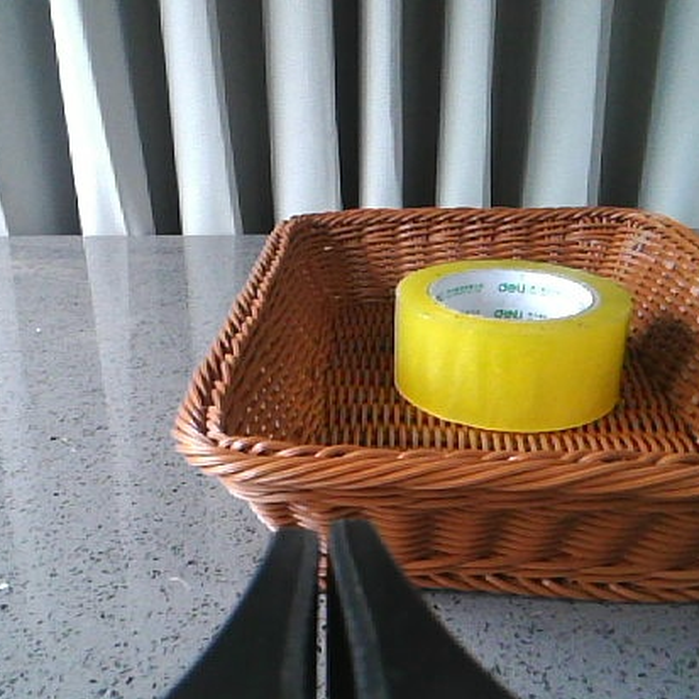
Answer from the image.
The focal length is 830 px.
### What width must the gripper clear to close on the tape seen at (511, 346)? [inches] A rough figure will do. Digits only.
4

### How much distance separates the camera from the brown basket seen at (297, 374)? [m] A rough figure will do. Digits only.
0.40

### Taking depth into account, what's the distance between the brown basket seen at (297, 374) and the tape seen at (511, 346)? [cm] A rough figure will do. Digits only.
10

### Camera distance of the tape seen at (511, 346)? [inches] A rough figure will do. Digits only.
14

